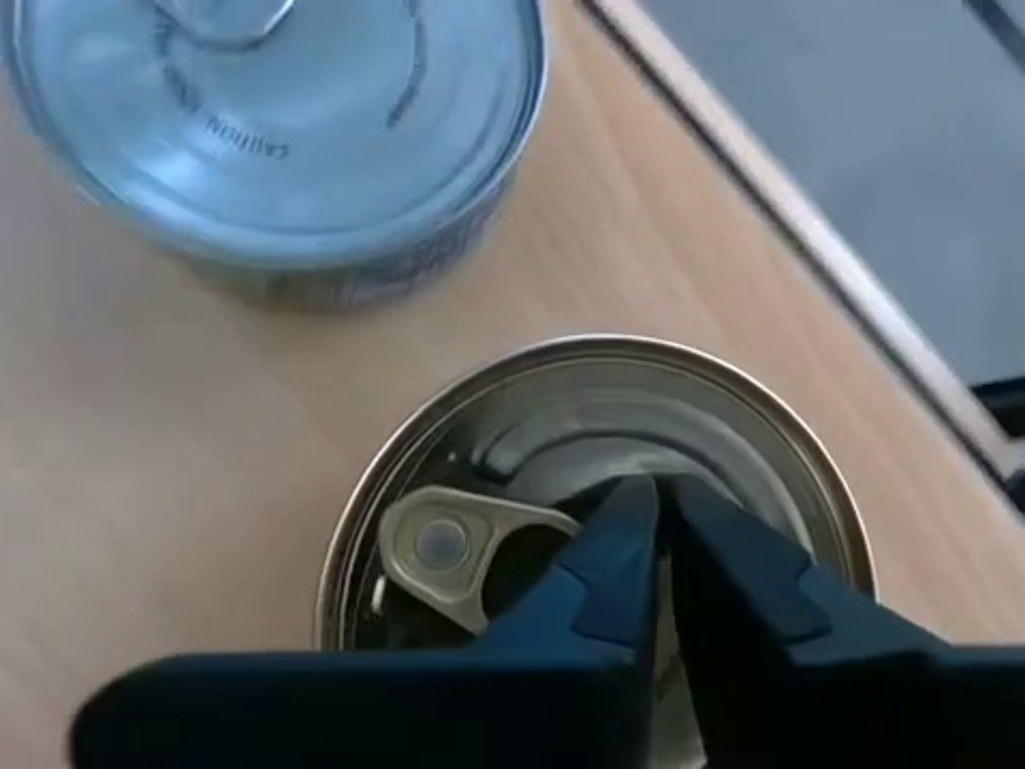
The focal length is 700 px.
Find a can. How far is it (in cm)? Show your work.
Location: (297, 135)
Edges: (54, 153), (519, 153)
Size in pixels = 519 - 54 = 465 px
Real size ≈ 6.4 cm
Depth = focal length × real size / size in pixels = 700 × 6.4 / 465 = 9.6 cm
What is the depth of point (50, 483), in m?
0.120
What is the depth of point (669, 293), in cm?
15.0
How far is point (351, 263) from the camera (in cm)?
10.4
